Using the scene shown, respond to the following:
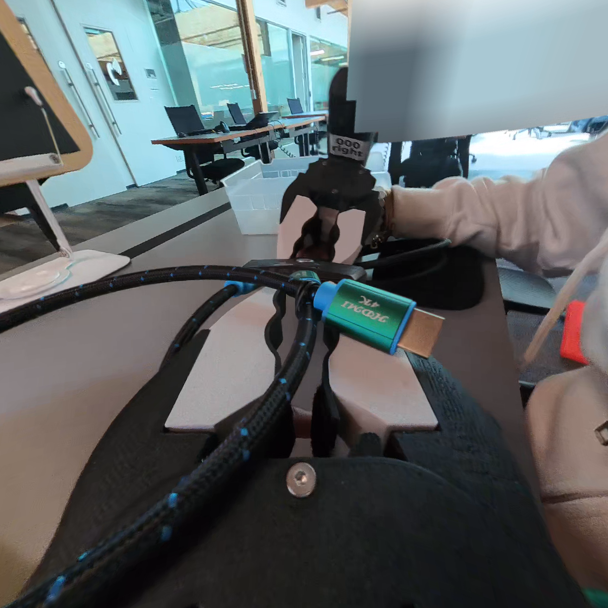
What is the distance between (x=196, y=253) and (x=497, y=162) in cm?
481.4

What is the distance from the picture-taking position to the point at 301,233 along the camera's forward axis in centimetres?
24.1

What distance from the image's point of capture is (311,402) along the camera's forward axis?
0.673 feet

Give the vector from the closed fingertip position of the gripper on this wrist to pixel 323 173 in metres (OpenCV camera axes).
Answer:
(0.021, -0.128, 0.126)

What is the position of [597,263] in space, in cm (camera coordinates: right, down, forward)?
(23.0, -3.2, 20.0)

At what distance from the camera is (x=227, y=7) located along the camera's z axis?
445.5cm

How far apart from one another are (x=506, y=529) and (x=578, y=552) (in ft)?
0.564

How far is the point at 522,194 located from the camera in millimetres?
314

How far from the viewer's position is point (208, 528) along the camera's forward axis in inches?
1.70

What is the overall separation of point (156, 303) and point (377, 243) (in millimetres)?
311

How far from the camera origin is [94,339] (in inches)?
11.35

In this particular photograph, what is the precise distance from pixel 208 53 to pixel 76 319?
6210mm

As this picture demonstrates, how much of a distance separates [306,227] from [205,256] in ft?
0.835

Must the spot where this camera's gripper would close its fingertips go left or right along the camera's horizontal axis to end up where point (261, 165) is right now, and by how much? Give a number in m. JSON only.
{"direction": "left", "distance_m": 0.099}

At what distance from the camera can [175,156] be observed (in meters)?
4.957

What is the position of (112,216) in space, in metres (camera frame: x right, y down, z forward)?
(-2.406, -1.103, 3.201)

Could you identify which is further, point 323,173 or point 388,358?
point 323,173

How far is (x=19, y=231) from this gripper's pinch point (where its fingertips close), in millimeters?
4462

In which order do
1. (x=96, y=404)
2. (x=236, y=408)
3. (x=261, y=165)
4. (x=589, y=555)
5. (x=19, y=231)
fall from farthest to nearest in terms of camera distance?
1. (x=19, y=231)
2. (x=261, y=165)
3. (x=96, y=404)
4. (x=589, y=555)
5. (x=236, y=408)

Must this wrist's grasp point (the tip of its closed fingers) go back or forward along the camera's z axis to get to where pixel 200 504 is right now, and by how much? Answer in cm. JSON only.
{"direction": "back", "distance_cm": 9.7}

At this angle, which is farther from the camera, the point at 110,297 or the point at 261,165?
the point at 261,165

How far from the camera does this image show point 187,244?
19.31 inches

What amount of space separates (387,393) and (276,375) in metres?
0.031

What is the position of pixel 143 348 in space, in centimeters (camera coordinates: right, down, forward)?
(-17.1, 4.7, 27.2)

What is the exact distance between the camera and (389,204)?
33.7 centimetres

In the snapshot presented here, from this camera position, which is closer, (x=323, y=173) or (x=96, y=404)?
(x=96, y=404)

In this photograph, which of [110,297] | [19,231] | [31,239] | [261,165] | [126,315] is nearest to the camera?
[126,315]
